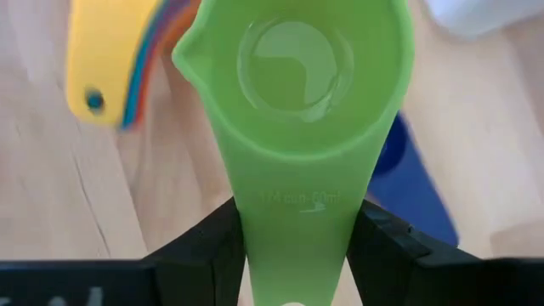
Do you have the green cup in sight? (Y/N) Y
If you measured straight from the point at (279, 106) to the point at (428, 49) with a ruler, what would you get? Give it in inches. 6.8 inches
